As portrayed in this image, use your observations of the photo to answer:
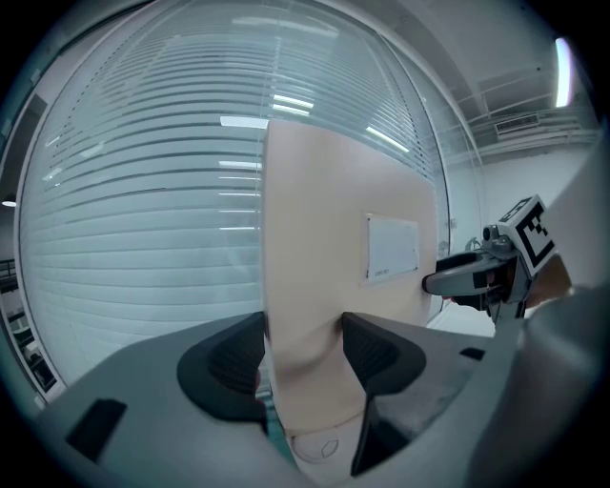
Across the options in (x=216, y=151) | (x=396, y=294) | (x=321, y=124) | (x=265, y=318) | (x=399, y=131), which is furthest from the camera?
(x=399, y=131)

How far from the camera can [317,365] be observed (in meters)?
0.09

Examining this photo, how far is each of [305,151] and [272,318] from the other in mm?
111

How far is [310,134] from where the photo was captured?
0.286ft

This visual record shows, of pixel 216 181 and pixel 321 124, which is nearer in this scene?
pixel 216 181

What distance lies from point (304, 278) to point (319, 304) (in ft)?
0.07

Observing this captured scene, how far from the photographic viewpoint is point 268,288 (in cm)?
8.2

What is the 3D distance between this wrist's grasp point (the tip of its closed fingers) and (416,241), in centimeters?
11.7

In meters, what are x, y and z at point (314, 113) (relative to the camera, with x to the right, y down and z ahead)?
(0.014, -0.204, 0.181)

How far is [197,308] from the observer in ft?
0.43

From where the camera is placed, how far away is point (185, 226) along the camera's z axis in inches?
4.94

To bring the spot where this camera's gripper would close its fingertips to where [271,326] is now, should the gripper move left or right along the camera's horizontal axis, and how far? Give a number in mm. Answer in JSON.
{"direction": "left", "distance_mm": 29}

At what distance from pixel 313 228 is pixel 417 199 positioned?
123 mm

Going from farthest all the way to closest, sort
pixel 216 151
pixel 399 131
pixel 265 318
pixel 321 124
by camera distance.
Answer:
pixel 399 131 → pixel 321 124 → pixel 216 151 → pixel 265 318

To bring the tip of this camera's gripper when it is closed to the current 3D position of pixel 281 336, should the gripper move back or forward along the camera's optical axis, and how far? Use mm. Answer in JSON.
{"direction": "back", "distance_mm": 26}

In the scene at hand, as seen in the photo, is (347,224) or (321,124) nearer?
(347,224)

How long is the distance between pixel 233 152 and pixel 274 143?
100 mm

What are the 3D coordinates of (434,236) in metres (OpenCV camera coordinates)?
(0.153, -0.008, 0.137)

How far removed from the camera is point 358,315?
86 millimetres

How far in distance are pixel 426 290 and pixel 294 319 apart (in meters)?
0.15

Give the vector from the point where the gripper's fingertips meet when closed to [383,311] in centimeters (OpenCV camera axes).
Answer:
(6.1, 0.6, 0.1)

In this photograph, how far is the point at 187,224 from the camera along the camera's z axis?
0.415 ft

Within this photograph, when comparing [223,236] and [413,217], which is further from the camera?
[223,236]

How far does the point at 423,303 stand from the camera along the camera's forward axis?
5.20 inches

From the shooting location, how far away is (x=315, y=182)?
90 millimetres

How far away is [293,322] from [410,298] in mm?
120

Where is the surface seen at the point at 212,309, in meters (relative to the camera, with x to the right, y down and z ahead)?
(-0.105, 0.074, 0.137)
